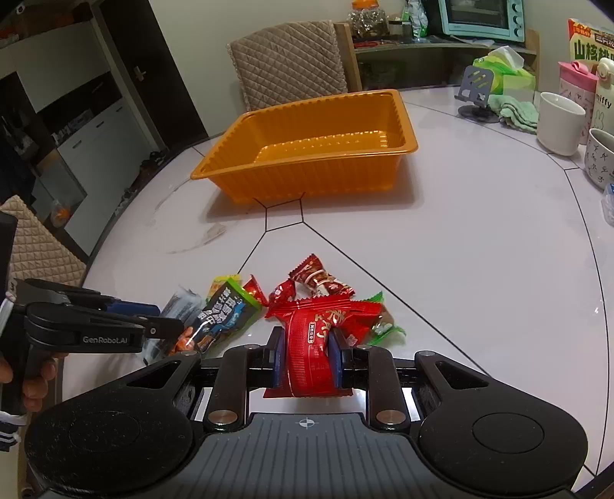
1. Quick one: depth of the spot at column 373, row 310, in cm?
The camera is 20.5 centimetres from the spot at column 373, row 310.
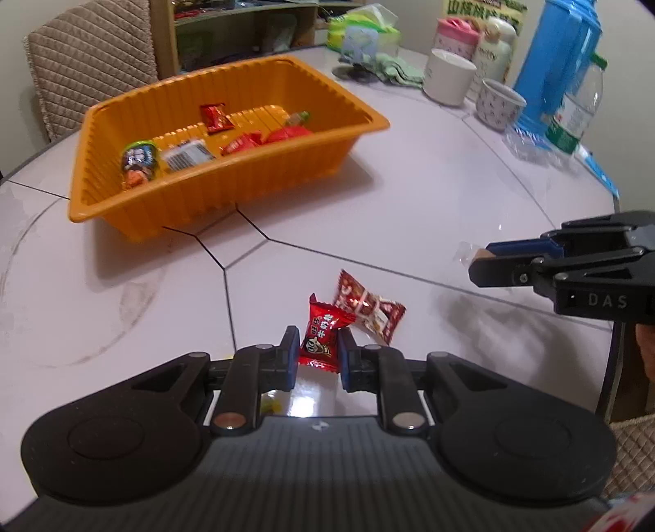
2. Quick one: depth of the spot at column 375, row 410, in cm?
The camera is 17.7 centimetres from the spot at column 375, row 410.
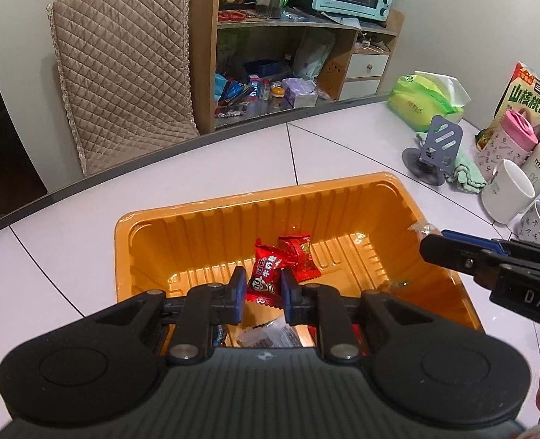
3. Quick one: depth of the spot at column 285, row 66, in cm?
The camera is 109.2 centimetres from the spot at column 285, row 66.
